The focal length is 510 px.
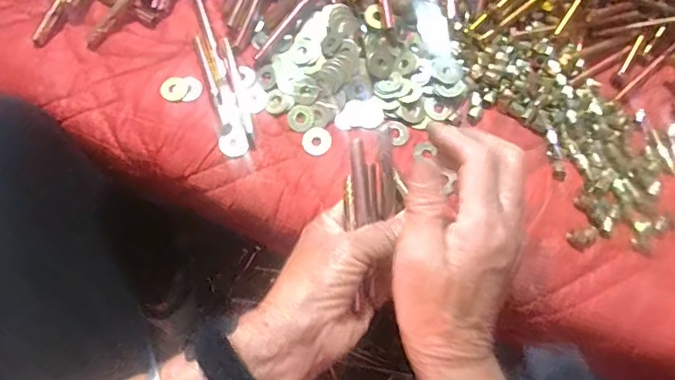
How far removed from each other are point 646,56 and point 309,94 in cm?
28.9

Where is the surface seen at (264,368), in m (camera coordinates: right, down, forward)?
(-0.042, 0.102, 0.290)

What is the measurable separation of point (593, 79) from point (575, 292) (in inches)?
6.94

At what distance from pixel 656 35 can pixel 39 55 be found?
1.695 feet

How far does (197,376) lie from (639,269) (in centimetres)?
32.4

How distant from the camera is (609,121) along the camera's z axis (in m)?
0.41

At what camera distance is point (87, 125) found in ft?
1.30

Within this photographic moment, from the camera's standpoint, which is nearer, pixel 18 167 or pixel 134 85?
pixel 18 167

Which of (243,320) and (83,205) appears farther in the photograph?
(83,205)

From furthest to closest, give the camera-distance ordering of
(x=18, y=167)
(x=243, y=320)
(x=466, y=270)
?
1. (x=18, y=167)
2. (x=243, y=320)
3. (x=466, y=270)

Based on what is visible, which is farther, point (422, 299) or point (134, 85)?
point (134, 85)

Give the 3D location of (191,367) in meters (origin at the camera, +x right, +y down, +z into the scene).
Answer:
(-0.083, 0.101, 0.287)

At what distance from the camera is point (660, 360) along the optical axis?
0.38 metres

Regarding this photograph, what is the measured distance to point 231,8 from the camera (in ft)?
1.41

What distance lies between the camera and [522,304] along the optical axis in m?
0.38

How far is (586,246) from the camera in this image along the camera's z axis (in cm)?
38.2

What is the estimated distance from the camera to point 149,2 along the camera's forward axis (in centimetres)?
42.6

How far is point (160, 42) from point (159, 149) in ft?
0.32

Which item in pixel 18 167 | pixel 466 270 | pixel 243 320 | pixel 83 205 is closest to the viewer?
pixel 466 270

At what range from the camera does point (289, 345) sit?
291 mm

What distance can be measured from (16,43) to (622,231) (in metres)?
0.51

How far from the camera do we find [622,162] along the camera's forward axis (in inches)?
15.67

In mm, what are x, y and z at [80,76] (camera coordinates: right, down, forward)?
(-210, -93, 408)
